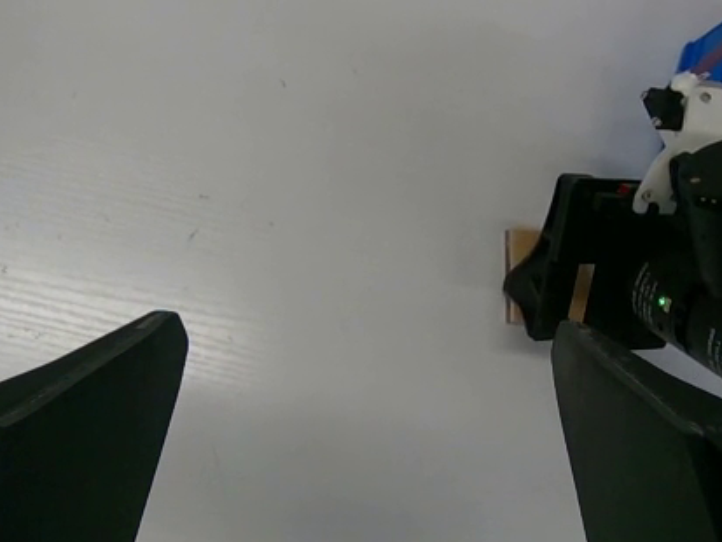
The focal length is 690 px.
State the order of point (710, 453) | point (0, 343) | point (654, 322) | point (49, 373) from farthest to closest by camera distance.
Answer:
point (0, 343) > point (654, 322) > point (49, 373) > point (710, 453)

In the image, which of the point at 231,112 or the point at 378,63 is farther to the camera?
the point at 378,63

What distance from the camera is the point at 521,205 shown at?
49.2 cm

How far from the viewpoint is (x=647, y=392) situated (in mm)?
100

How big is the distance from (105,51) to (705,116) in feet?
1.179

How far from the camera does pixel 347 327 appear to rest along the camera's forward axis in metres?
0.448

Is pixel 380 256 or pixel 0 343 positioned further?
pixel 380 256

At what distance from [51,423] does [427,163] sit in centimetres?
40.7

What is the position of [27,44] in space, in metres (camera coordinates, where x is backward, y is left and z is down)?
(-0.430, 0.207, -0.141)

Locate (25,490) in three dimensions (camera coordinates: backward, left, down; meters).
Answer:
(-0.088, 0.042, 0.028)

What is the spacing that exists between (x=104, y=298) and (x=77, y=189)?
6.9 cm

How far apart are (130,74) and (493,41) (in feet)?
0.855

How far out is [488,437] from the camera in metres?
0.459

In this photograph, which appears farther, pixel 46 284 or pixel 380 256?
pixel 380 256

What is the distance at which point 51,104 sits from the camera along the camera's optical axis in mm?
428

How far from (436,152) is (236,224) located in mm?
148

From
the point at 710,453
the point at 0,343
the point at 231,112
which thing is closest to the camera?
the point at 710,453

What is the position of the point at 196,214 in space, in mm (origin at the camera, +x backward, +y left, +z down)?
(-438, 103, -36)

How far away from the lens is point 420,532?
0.439 metres

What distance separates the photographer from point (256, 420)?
42.7 cm

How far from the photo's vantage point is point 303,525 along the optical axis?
0.424m

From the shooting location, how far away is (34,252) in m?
0.412

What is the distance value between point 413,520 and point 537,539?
0.088m
